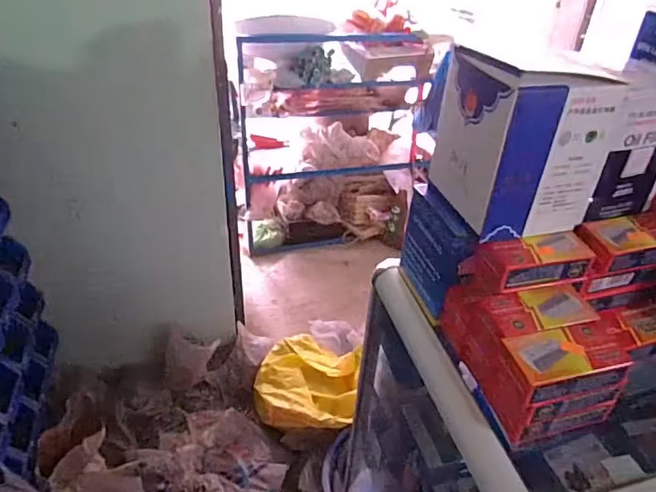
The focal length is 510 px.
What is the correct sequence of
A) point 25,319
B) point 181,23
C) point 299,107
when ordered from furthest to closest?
point 299,107, point 181,23, point 25,319

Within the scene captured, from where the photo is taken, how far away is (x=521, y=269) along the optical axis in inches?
19.64

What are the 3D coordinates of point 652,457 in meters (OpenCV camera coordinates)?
(0.412, 0.269, 0.629)

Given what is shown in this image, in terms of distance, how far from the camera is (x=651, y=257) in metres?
0.546

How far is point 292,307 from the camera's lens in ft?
7.913

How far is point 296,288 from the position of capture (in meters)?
2.470

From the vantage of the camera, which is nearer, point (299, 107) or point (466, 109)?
point (466, 109)

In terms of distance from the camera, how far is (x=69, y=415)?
4.659 ft

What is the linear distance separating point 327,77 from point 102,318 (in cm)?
133.9

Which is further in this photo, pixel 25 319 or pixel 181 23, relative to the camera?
pixel 181 23

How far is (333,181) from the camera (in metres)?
2.735

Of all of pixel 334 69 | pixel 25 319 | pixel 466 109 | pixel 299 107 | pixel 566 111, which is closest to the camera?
pixel 566 111

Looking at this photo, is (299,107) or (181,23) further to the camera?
(299,107)

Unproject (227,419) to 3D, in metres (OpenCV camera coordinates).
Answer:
(-0.327, 0.570, 1.708)

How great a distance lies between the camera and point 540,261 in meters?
0.500

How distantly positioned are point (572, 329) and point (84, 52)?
1.659m

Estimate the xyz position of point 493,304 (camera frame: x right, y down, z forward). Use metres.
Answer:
(0.164, 0.058, 0.501)

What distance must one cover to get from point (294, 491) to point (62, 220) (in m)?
1.166

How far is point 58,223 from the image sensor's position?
70.36 inches

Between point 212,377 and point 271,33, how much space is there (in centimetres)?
143.7

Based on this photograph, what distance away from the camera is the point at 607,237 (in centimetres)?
53.3

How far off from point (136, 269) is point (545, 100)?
5.476 ft

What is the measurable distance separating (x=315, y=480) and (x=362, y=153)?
1800 mm
